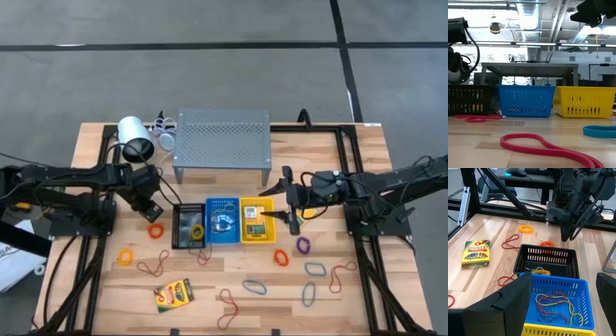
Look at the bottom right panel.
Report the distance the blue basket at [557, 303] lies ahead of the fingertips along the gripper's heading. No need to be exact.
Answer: ~19 centimetres.
